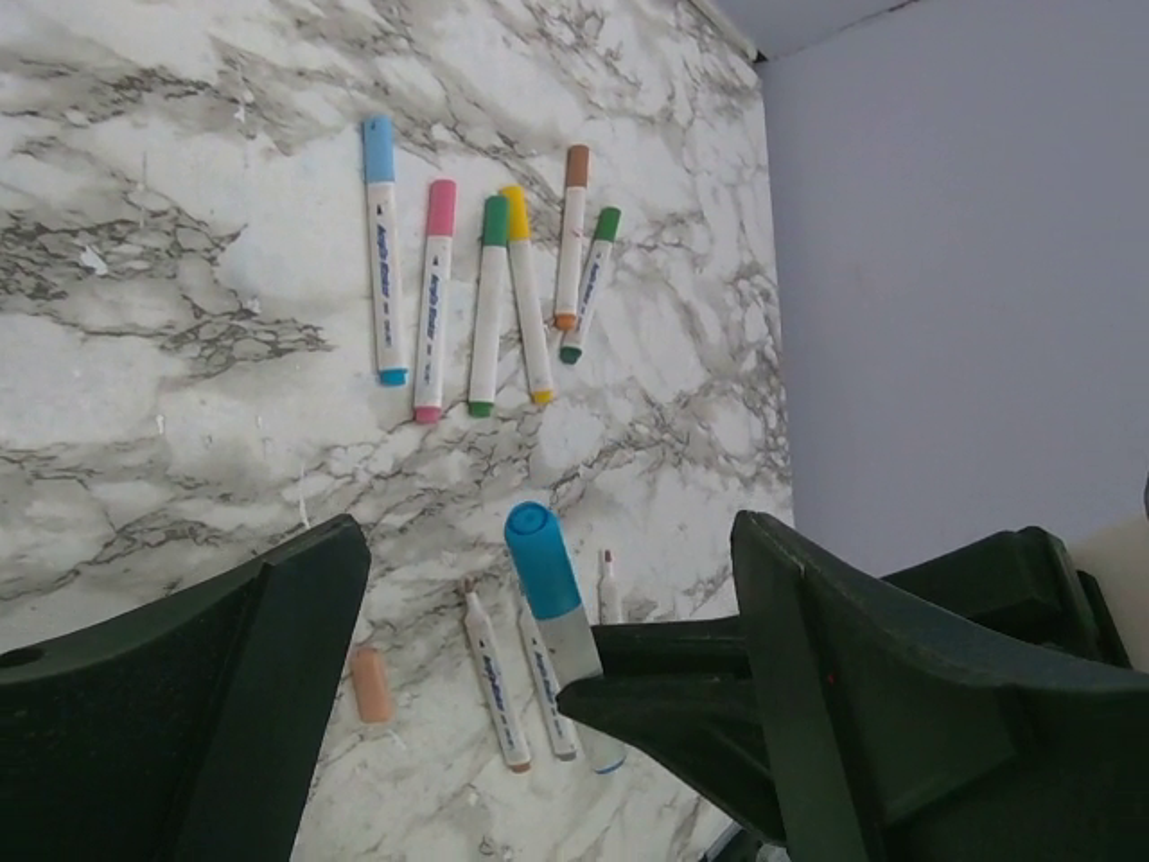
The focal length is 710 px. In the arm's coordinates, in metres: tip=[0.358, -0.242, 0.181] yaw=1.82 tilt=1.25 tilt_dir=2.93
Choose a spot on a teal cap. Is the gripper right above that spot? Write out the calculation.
Teal cap: at (496, 211)
Spot straight below the gripper: (506, 528)
Offset right in the image ≈ 0.148 m
Offset up in the image ≈ 0.175 m
Image right, in the arm's axes = (cos(yaw), sin(yaw)) = (cos(1.82), sin(1.82)) = (-0.247, 0.969)
Image up, in the arm's axes = (-sin(yaw), cos(yaw)) = (-0.969, -0.247)
Move = offset right × image right + offset up × image up = 0.148 × (-0.247, 0.969) + 0.175 × (-0.969, -0.247) = (-0.206, 0.100) m
New position = tip + move = (0.358, -0.242) + (-0.206, 0.100) = (0.152, -0.142) m
Distance to move = √((-0.206)² + 0.100²) = 0.229 m
Lined up (within 0.02 m)? 0.229 ≥ 0.02, so no
